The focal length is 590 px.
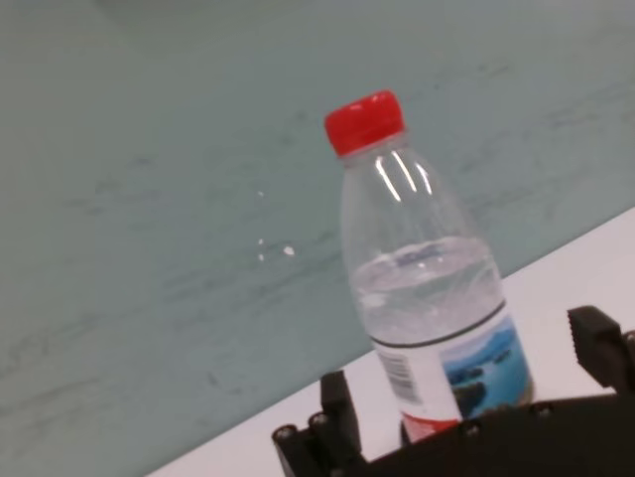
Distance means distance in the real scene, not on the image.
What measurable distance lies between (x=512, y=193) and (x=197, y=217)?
33.9 cm

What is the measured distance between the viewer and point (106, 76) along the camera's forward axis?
471 millimetres

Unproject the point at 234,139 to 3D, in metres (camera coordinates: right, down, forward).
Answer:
(-0.078, -0.095, 0.516)

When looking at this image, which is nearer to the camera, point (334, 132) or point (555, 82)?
point (334, 132)

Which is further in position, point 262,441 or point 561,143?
point 561,143

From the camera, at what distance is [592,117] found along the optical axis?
26.79 inches

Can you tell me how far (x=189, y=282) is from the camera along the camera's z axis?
507 millimetres

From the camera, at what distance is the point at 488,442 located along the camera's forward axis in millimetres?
135

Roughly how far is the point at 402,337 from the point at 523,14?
508 millimetres

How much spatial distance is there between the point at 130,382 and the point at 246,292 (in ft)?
0.393

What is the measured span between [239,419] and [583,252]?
0.393 meters

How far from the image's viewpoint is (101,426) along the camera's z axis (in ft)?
1.594

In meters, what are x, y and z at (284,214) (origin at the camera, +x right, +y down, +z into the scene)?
(-0.036, -0.032, 0.538)

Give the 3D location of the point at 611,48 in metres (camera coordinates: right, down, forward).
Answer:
(0.327, -0.229, 0.685)

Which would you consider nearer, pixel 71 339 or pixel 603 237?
pixel 71 339

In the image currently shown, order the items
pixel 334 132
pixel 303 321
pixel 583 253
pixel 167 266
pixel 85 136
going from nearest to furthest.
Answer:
pixel 334 132
pixel 85 136
pixel 167 266
pixel 303 321
pixel 583 253

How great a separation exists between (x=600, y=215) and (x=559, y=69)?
174 millimetres

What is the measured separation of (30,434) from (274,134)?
31.2cm

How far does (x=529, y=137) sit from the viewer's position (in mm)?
646

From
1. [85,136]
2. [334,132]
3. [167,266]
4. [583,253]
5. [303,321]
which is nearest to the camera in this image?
[334,132]

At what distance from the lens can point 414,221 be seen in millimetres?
242

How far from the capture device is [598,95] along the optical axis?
0.682 metres

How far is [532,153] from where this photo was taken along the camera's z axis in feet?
2.131
